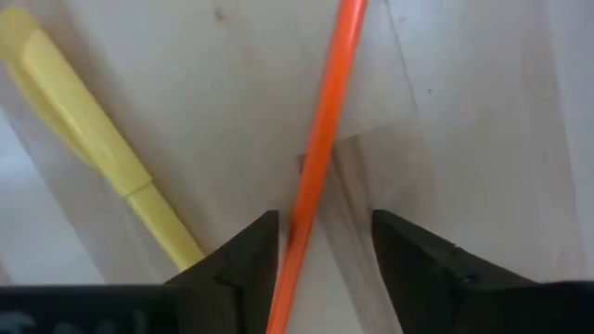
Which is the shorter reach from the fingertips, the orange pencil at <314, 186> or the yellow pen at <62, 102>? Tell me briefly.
The orange pencil.
